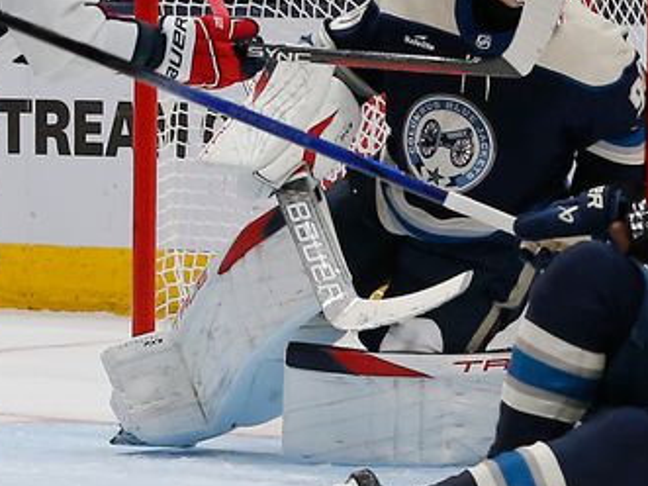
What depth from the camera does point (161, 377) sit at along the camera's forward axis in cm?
864

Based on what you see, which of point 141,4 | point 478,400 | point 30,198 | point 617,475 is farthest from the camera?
point 30,198

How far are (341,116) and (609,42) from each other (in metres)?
0.48

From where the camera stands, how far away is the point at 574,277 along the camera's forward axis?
6.00 m

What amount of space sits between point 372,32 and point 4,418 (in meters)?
1.29

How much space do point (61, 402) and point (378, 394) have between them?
1731 mm

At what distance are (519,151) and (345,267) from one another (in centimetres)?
35

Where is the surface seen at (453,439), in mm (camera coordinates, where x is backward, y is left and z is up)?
(-8299, -202, -307)

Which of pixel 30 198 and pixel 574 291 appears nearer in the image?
pixel 574 291

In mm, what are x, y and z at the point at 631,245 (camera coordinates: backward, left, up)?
(-6205, -359, -3)

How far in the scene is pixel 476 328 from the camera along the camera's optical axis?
865 cm

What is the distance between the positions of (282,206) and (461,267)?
1.19 ft

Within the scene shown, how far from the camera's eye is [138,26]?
7.32 meters

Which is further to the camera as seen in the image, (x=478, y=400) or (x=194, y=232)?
(x=194, y=232)

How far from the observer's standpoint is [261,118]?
7.37 m

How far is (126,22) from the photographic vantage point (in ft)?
24.2

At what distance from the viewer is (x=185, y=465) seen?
8387mm

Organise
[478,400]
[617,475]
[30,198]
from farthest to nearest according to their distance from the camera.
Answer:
[30,198] > [478,400] > [617,475]

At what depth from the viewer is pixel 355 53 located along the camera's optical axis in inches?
329

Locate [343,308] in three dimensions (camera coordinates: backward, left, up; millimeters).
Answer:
(-8199, -30, -101)

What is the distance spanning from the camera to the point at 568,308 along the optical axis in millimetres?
6009

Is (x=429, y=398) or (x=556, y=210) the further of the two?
(x=429, y=398)

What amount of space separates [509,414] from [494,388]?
2.20 metres
